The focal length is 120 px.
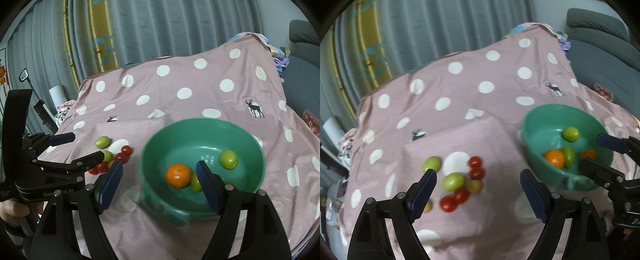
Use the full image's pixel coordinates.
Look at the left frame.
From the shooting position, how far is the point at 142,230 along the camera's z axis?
0.139 m

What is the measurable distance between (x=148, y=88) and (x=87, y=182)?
511 millimetres

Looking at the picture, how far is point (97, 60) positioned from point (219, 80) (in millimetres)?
1027

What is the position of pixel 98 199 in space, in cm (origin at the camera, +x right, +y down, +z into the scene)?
(-4.1, 4.5, 6.4)

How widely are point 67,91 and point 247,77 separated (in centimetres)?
159.4

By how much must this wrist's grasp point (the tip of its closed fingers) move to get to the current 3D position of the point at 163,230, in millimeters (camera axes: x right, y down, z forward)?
(3, 107, 3)

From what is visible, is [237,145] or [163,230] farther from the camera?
[237,145]

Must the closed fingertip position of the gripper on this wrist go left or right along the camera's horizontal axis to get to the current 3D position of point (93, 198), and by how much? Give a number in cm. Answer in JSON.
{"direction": "left", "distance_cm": 4.7}

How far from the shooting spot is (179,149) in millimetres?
278

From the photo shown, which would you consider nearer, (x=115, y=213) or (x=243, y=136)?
(x=115, y=213)

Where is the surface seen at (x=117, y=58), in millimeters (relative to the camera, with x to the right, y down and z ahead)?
(-400, -664, 937)

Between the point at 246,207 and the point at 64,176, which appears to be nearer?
the point at 246,207

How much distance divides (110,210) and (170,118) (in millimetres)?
327

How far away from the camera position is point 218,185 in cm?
7.7

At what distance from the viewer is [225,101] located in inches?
17.49

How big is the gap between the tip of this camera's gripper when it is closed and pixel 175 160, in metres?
0.141

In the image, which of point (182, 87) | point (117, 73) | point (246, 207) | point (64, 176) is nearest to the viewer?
point (246, 207)

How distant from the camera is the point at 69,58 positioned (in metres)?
0.831

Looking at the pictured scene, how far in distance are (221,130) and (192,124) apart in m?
0.066

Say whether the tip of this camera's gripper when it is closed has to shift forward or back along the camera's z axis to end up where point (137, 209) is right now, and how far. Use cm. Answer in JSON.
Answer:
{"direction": "forward", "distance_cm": 2.7}

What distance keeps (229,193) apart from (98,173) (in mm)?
300

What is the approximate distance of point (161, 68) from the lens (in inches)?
23.36

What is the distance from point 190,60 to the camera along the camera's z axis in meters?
0.558

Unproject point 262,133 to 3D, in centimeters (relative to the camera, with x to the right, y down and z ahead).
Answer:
(32.1, 0.7, 28.8)

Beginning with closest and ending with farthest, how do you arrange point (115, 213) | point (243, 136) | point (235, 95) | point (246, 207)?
point (246, 207) < point (115, 213) < point (243, 136) < point (235, 95)

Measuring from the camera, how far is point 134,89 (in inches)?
24.83

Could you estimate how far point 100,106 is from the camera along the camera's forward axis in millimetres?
648
